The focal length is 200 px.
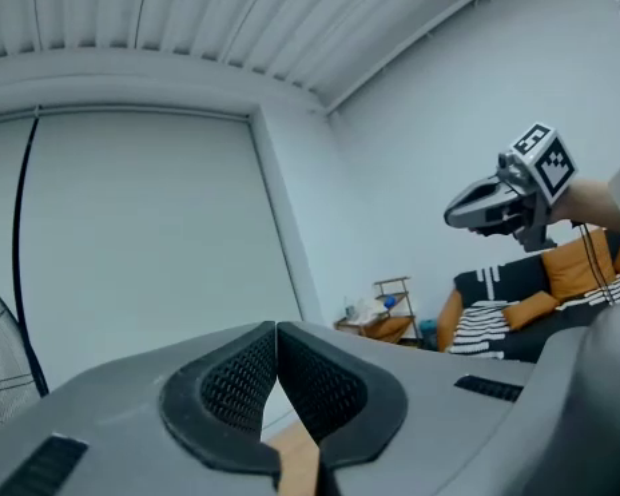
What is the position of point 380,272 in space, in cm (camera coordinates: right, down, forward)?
(69.5, 24.2, 201.9)

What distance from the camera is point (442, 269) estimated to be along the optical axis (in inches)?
68.65

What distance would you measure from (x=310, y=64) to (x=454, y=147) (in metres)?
1.509

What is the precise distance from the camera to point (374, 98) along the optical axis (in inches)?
69.32

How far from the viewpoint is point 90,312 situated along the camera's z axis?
2.137 feet

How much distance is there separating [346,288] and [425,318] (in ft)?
3.216

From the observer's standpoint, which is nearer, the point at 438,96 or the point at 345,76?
the point at 438,96

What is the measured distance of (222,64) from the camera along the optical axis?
1151mm

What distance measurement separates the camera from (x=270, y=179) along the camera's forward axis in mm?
1537

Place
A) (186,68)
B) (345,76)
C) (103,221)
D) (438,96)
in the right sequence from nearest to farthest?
(103,221) < (186,68) < (438,96) < (345,76)

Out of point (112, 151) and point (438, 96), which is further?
point (438, 96)

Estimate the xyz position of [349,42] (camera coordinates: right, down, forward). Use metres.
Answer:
(0.455, -1.840, 1.322)

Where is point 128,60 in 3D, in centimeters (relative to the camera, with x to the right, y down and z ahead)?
(-115.2, -123.7, 66.1)

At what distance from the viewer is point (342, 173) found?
78.43 inches

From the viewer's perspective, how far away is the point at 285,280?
60.04 inches

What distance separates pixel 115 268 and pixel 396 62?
2.829 meters

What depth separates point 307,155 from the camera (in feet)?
5.572

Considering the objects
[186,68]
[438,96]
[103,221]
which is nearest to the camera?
[103,221]

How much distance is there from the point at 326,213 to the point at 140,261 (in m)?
1.376

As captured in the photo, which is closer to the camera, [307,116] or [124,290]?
[124,290]

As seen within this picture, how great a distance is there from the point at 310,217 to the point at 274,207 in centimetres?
29.8

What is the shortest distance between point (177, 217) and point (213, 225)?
24.0cm

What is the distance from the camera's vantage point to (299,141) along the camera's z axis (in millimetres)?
1677
